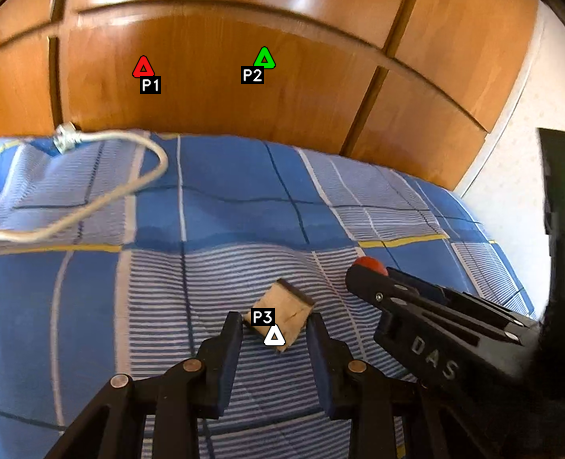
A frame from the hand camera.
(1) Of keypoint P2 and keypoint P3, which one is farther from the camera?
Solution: Keypoint P2.
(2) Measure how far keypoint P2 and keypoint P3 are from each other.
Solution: ~26.1 centimetres.
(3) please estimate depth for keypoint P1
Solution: ~17.8 centimetres.
